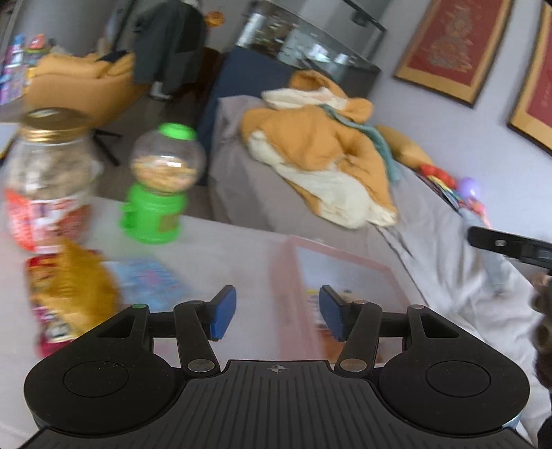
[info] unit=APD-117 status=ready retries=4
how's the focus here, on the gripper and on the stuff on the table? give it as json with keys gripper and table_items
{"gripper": "fairly sharp", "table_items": "blurry"}

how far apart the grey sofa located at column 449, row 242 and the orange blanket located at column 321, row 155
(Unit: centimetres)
Going straight from the grey sofa located at column 449, row 242 to the orange blanket located at column 321, row 155 covers 59.4 centimetres.

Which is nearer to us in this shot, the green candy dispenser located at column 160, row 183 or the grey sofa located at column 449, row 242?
When the green candy dispenser located at column 160, row 183 and the grey sofa located at column 449, row 242 are compared by distance to the camera, the closer is the green candy dispenser.

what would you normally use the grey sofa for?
it's for sitting or lounging on.

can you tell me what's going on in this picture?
a black gripper hangs over a pale table with jars, colourful packets and a pinkish bin on it, with a grey sofa and some clothes or blankets behind.

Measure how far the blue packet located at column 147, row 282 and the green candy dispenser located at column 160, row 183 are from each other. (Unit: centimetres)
As the crow flies, the blue packet located at column 147, row 282 to the green candy dispenser located at column 160, row 183 is 11.7 centimetres.

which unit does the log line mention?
the log line mentions unit APD-117.

